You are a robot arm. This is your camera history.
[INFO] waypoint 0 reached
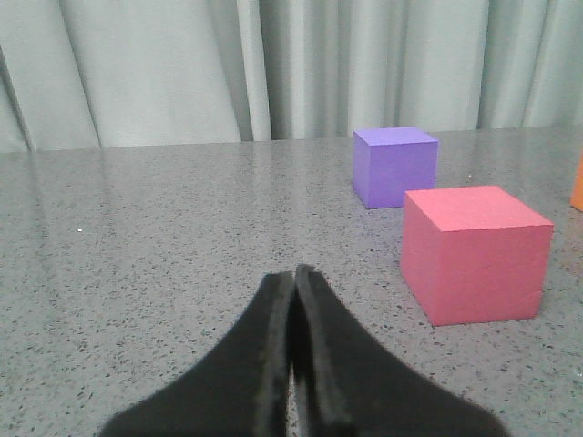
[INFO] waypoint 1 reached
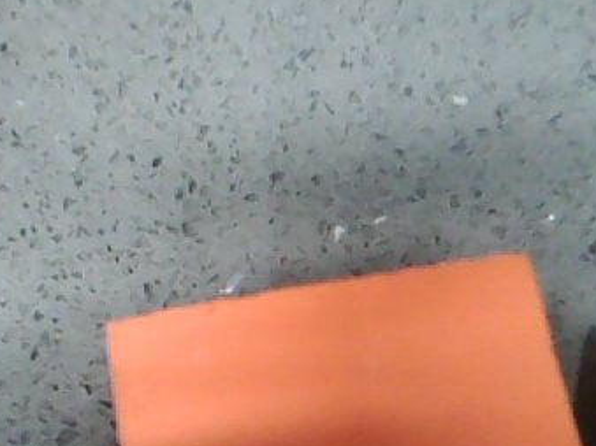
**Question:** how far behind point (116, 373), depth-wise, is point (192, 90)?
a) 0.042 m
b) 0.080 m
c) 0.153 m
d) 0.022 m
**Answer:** b

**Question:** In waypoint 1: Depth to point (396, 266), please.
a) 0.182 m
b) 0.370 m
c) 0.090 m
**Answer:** a

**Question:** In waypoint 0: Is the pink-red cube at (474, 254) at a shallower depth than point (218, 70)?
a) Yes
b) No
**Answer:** a

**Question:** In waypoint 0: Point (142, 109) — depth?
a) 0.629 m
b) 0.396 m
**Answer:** a

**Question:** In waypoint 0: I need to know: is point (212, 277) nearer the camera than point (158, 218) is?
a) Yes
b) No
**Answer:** a

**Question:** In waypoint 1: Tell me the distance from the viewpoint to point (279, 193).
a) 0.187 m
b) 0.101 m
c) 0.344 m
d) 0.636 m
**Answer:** a

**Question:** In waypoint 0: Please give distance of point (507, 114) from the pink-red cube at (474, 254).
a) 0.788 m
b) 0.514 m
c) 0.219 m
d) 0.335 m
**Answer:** b

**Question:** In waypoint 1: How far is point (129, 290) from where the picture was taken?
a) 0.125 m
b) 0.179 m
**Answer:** b

